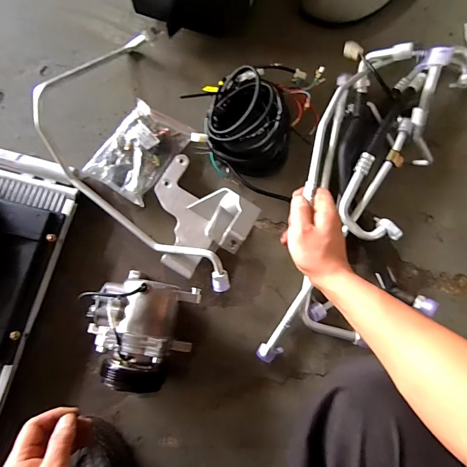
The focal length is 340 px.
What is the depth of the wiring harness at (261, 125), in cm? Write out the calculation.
Edge pixels: (180, 98), (311, 98)
Physical size ≈ 23.3 cm
Apparent size = 311 - 180 = 131 px
Depth = focal length * physical size / apparent size = 340 * 23.3 / 131 = 60.5 cm
